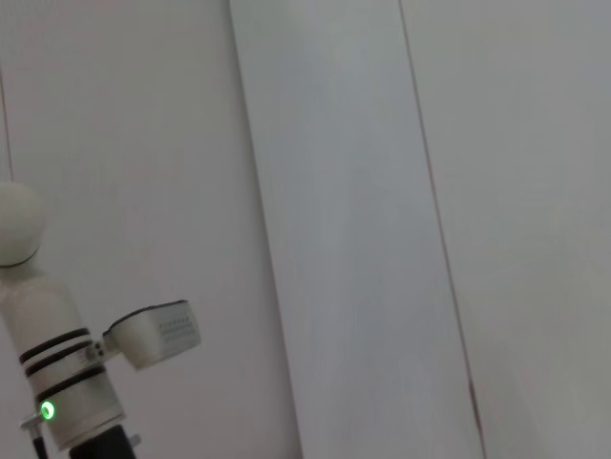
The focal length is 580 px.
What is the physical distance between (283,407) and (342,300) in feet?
1.140

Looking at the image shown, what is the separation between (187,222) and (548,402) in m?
0.625

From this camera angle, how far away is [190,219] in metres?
0.945

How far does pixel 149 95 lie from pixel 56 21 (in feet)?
0.535

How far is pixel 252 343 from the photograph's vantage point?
0.976 m

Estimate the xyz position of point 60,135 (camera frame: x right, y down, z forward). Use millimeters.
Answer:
(-374, -142, 869)

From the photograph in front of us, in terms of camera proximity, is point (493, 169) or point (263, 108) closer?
point (493, 169)

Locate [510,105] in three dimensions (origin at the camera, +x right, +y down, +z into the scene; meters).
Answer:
(0.171, -0.108, 0.503)

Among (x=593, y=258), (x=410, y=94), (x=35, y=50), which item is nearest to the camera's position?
(x=593, y=258)

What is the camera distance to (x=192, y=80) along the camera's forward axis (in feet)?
3.120

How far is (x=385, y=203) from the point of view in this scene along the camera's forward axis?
2.113 feet

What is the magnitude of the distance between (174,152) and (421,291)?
20.06 inches

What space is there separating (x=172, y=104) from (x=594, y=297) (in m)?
0.706

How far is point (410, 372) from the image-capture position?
637 mm

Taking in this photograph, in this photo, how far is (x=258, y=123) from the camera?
867 mm

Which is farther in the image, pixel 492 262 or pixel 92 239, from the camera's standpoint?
pixel 92 239

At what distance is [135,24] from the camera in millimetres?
911

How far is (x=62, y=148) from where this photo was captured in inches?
34.28

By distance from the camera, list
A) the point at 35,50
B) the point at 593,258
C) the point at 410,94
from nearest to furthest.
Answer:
the point at 593,258
the point at 410,94
the point at 35,50

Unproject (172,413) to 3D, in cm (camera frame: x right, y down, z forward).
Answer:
(-22.1, 28.9, 92.1)

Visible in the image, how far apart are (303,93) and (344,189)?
153mm

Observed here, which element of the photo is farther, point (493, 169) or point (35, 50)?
point (35, 50)

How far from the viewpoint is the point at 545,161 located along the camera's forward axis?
480mm
